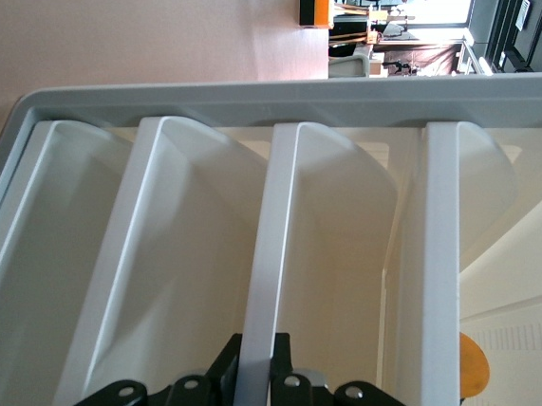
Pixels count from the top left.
The surface at 253,148 is at a depth of 0.202 m.
In the depth comparison of the surface at 179,270 and the surface at 209,34, the closer one is the surface at 179,270.
In the depth comparison of the surface at 195,34 and the surface at 289,94, the closer one is the surface at 289,94.
Between the surface at 148,287 and the surface at 310,18, the one that comes first in depth is the surface at 148,287.
